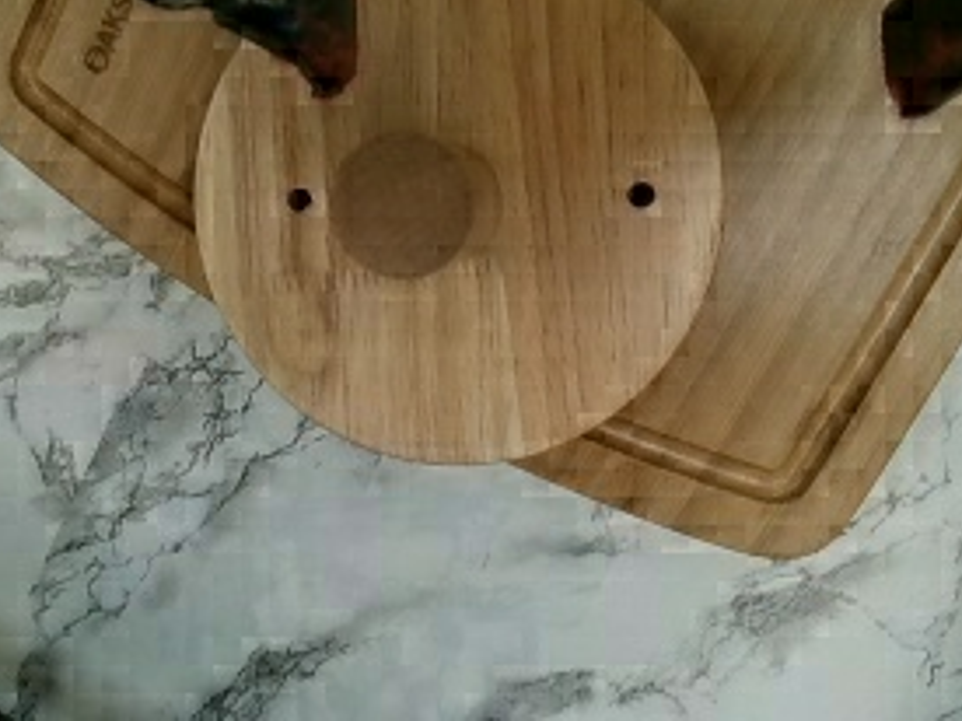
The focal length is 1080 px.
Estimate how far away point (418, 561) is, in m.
0.34
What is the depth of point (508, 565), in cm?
33.8
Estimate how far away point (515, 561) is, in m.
0.34
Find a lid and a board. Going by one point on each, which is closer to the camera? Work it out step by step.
Lid: at (460, 197), depth: about 22.0 cm
Board: at (876, 267), depth: about 29.4 cm
Comparison: 22.0 < 29.4
Closer to the camera: lid
